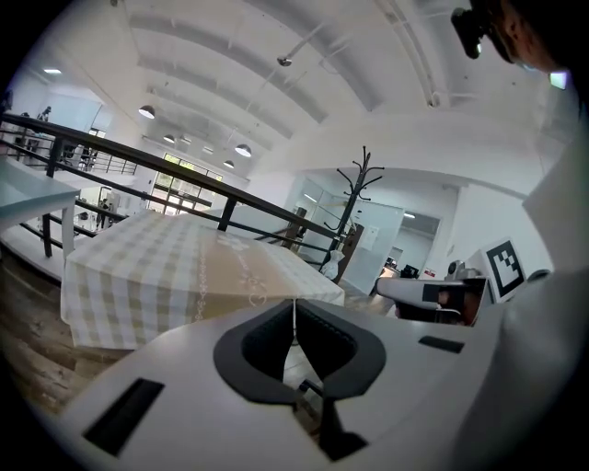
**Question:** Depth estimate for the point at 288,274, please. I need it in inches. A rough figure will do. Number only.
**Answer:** 24

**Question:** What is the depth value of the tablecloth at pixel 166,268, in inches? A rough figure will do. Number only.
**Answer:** 11

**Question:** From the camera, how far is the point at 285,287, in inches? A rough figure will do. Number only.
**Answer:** 19

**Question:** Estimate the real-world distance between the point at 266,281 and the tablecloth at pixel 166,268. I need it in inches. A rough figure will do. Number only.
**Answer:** 12

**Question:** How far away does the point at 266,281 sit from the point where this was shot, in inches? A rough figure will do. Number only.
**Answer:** 18

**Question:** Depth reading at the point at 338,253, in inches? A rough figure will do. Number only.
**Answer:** 38

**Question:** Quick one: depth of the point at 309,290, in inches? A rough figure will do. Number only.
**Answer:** 21

